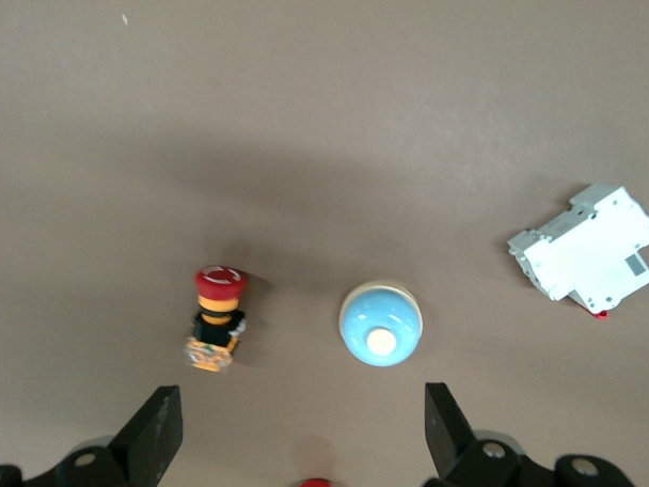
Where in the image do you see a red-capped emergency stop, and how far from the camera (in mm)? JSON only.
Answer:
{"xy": [219, 319], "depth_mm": 318}

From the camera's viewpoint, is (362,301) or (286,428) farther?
(286,428)

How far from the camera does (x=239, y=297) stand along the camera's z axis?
341 mm

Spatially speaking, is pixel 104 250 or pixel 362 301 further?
pixel 104 250

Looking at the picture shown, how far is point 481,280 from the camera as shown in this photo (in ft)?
1.038

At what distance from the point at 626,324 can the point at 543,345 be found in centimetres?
6.2

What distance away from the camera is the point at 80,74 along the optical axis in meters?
0.315

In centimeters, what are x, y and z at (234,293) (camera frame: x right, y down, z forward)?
(-6.8, 3.7, 31.1)

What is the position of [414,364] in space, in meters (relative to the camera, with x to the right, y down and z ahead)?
(0.074, 0.099, 0.337)

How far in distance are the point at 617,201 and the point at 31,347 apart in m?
0.480

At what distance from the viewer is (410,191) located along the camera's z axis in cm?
30.8

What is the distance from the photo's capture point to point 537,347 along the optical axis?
0.323 metres

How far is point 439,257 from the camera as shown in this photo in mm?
317

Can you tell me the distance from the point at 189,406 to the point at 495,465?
327mm

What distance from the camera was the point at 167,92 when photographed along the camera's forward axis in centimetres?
31.1

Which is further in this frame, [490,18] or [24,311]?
[24,311]

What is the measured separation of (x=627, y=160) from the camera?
287 mm

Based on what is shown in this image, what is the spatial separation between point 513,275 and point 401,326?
0.098 metres

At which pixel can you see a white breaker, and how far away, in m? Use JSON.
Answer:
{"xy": [584, 256], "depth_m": 0.271}
